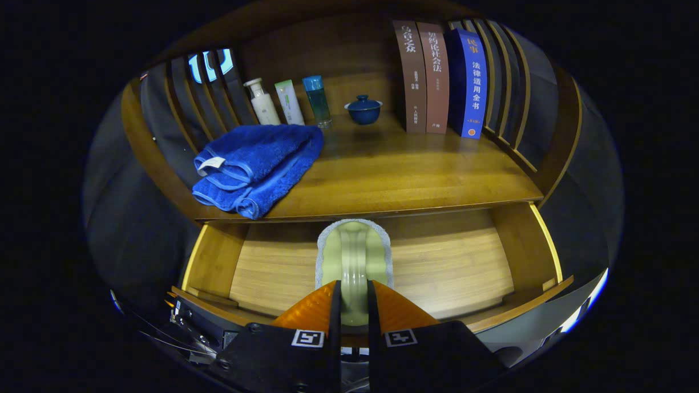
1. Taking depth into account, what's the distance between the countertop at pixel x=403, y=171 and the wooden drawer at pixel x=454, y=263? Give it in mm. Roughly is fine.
181
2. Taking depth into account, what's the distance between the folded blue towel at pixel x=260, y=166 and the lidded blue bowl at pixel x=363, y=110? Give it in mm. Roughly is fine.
223
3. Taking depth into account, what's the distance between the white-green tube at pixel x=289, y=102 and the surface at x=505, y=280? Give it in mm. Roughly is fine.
550
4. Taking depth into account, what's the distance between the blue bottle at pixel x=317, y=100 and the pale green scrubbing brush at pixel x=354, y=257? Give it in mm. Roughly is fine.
345
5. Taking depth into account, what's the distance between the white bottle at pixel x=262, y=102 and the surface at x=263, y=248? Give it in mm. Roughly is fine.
343
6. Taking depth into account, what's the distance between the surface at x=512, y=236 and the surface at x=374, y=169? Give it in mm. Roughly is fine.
254
